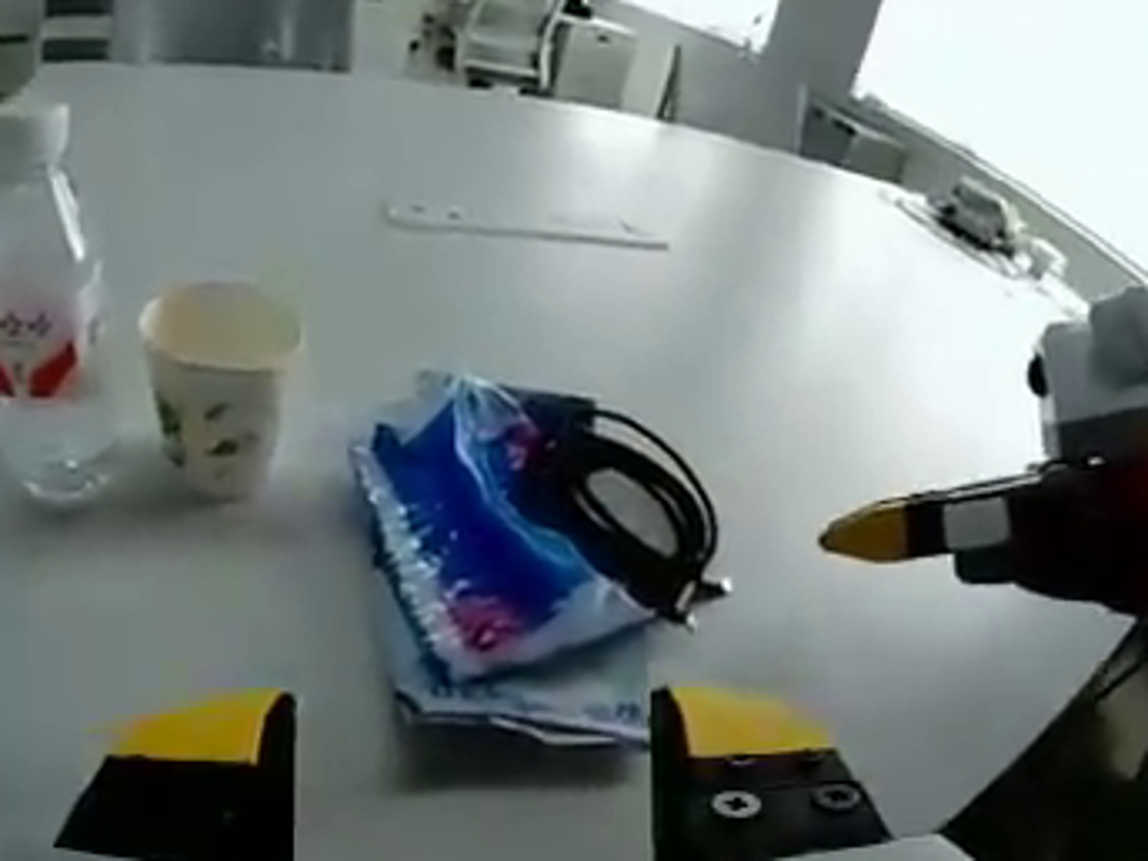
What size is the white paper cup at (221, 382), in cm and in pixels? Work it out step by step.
Actual size ≈ 9.5 cm
Edge pixels: (221, 285), (221, 495)
Size in the image = 495 − 285 = 210 px
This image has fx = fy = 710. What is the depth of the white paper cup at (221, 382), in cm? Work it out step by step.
Depth = focal length × actual size ÷ size in the image = 710 × 9.5 ÷ 210 = 32.1 cm
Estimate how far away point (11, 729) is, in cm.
19.1
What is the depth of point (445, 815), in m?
0.213
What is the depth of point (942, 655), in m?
0.313
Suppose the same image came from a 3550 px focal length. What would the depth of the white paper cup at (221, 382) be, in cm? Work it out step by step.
Depth = focal length × actual size ÷ size in the image = 3550 × 9.5 ÷ 210 = 160.6 cm
